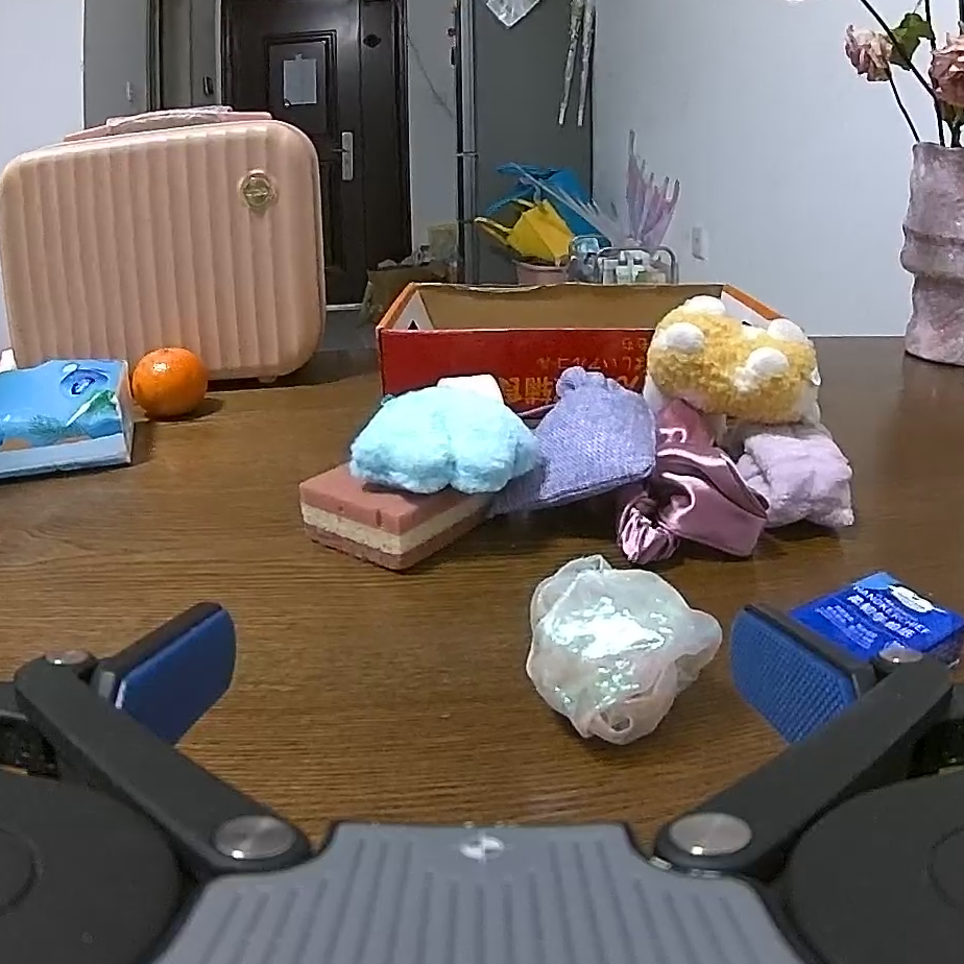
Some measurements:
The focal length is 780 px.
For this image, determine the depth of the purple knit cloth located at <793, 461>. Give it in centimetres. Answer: 40.0 centimeters
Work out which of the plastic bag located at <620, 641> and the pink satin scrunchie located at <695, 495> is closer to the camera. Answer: The plastic bag
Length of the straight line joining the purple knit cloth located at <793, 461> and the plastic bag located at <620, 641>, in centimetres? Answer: 20.4 centimeters
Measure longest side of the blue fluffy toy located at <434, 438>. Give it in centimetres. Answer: 9.1 centimeters
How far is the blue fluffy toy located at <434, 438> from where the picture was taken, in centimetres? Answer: 38.3 centimeters
